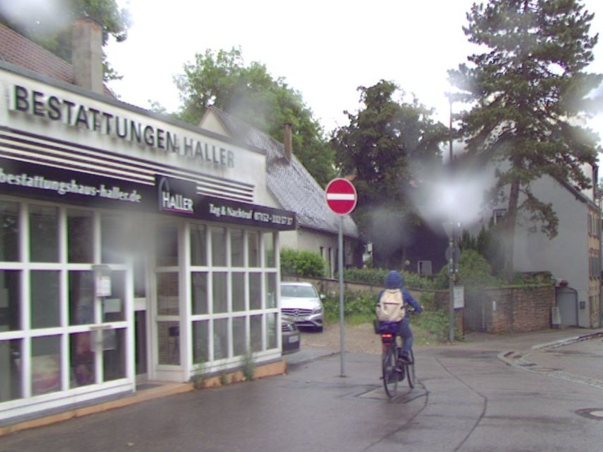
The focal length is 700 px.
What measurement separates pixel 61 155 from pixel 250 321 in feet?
12.7

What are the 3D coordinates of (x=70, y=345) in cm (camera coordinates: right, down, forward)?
(-251, 126, 762)

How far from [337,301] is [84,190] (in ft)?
63.1

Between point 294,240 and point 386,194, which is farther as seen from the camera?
point 386,194

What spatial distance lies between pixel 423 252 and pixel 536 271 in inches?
286

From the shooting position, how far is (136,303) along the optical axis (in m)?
9.58

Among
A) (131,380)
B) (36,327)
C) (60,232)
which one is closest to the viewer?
(36,327)

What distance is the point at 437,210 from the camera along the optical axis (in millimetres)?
42852

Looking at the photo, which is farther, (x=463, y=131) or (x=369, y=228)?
(x=369, y=228)

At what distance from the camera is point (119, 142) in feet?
30.3

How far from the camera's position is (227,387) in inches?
378

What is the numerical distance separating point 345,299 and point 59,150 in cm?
1894

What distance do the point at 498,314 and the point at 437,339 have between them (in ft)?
27.2

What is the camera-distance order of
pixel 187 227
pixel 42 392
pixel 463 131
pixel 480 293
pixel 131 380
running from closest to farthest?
pixel 42 392 < pixel 131 380 < pixel 187 227 < pixel 480 293 < pixel 463 131

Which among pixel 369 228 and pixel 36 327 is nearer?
pixel 36 327

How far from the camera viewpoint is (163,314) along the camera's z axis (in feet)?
34.1

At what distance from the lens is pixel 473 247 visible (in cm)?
3654

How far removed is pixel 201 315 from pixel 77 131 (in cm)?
293

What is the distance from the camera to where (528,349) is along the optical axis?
19.6m

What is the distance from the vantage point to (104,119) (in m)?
8.90

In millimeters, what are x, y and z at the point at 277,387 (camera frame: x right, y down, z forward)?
(-331, 2159, 9656)

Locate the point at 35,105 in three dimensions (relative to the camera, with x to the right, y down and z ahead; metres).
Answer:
(-2.91, -1.26, 7.86)

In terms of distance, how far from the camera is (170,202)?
29.2ft
